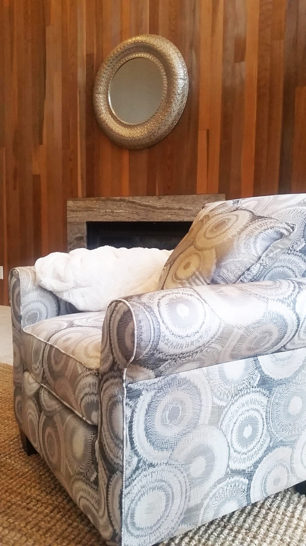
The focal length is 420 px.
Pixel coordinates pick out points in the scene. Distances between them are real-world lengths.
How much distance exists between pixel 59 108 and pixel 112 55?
56 centimetres

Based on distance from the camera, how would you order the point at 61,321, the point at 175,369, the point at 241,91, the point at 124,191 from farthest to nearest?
the point at 124,191, the point at 241,91, the point at 61,321, the point at 175,369

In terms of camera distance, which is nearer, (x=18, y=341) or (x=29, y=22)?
(x=18, y=341)

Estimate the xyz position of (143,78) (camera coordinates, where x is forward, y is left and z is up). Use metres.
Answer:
(2.70, 0.06, 1.25)

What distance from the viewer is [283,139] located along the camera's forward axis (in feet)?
7.53

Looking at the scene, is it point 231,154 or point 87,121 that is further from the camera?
point 87,121

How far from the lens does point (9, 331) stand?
2.83m

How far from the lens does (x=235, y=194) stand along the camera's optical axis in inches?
98.0

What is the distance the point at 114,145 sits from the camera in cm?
287

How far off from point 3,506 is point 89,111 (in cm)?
254

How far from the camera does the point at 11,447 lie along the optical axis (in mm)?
1406

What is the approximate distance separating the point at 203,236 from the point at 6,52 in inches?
117

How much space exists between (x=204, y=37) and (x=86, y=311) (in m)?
1.95

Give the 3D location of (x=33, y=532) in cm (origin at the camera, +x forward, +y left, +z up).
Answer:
(101, 29, -62)

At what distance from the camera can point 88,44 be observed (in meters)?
2.91

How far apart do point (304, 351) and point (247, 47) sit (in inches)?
79.7

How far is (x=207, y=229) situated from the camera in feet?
3.69

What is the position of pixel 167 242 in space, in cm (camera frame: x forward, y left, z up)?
(283, -10, 20)

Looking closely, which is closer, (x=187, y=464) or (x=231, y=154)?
(x=187, y=464)

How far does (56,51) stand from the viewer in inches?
120

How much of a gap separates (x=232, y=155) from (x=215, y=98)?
1.18 ft

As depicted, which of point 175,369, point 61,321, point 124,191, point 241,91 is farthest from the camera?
point 124,191

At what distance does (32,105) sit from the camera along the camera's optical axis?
3195mm
